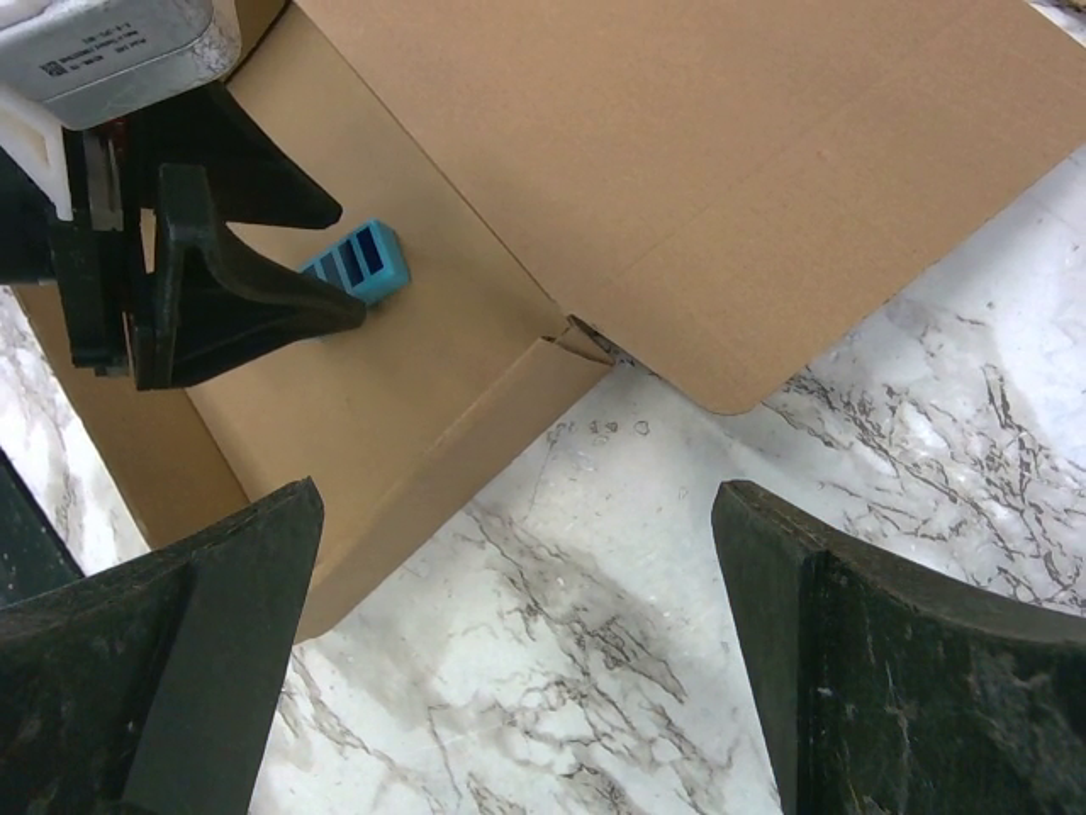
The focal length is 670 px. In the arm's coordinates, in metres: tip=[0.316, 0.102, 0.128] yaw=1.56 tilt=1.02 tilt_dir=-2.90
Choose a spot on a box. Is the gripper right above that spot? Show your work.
Box: pixel (710, 179)
Where the gripper would land: (639, 482)
Offset right in the image ~ 0.036 m
Offset up in the image ~ 0.094 m
Image right, in the arm's axes = (cos(yaw), sin(yaw)) = (cos(1.56), sin(1.56)) = (0.011, 1.000)
Image up, in the arm's axes = (-sin(yaw), cos(yaw)) = (-1.000, 0.011)
Move = offset right * image right + offset up * image up = 0.036 * (0.011, 1.000) + 0.094 * (-1.000, 0.011) = (-0.094, 0.037) m
Goal = tip + move = (0.316, 0.102) + (-0.094, 0.037) = (0.222, 0.139) m
Distance to move = sqrt((-0.094)**2 + 0.037**2) = 0.101 m
Lined up (within 0.02 m)? 0.101 >= 0.02, so no
